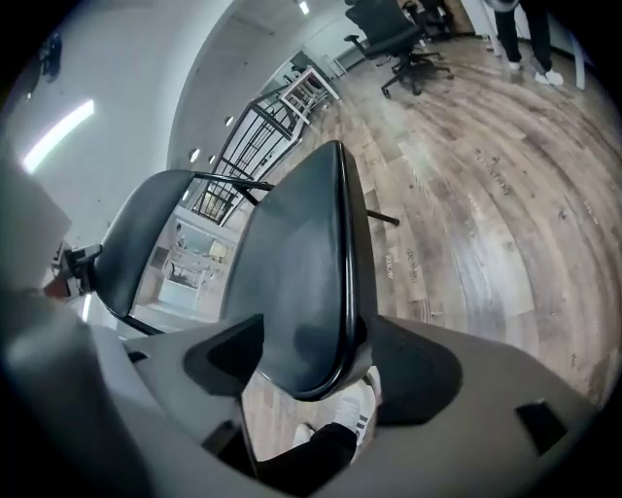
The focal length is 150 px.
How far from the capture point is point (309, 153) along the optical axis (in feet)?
4.986

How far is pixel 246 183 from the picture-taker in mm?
401

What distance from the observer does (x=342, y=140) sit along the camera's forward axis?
1099 mm
